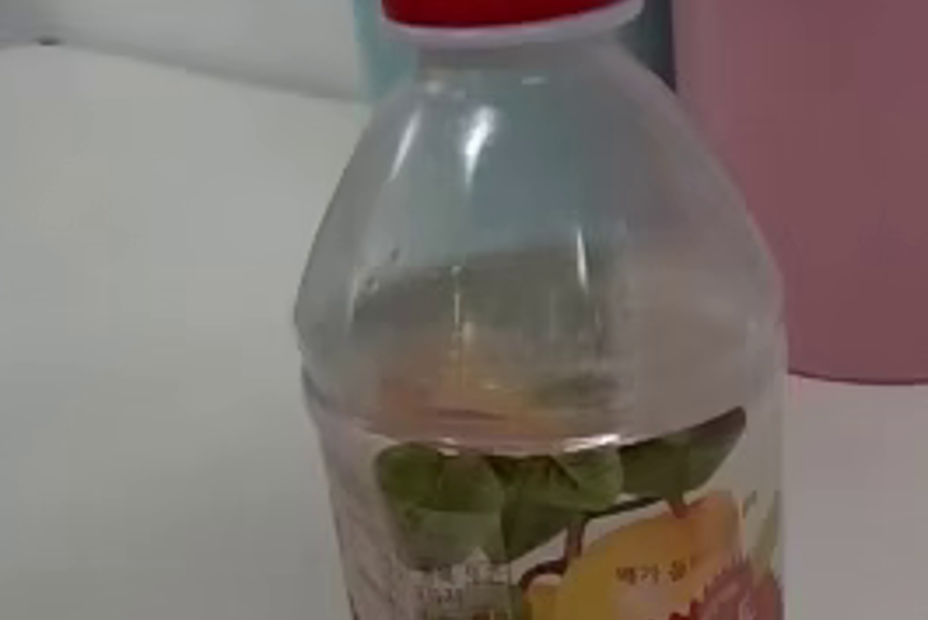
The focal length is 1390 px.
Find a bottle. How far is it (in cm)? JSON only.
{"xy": [544, 376], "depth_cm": 16.7}
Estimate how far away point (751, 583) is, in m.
0.198
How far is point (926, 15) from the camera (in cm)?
41.0
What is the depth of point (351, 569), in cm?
20.0
